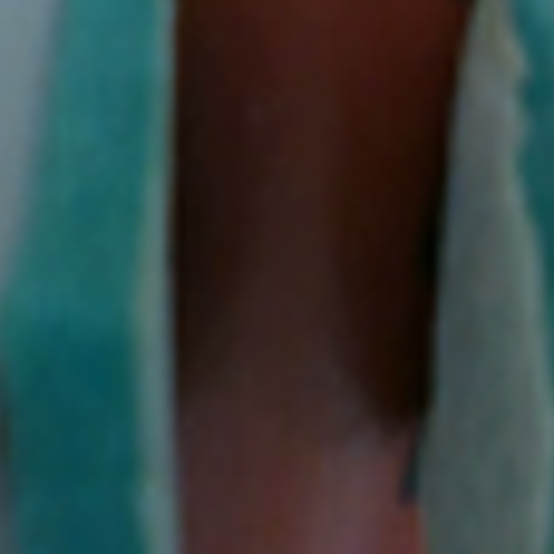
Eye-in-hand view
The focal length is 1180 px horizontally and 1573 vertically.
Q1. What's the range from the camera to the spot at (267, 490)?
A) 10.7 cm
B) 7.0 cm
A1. B) 7.0 cm

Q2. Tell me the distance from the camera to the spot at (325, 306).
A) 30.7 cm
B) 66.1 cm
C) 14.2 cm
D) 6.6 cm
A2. D) 6.6 cm

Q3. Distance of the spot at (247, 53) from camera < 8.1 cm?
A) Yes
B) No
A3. A) Yes

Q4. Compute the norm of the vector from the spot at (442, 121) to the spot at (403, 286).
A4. 0.8 cm

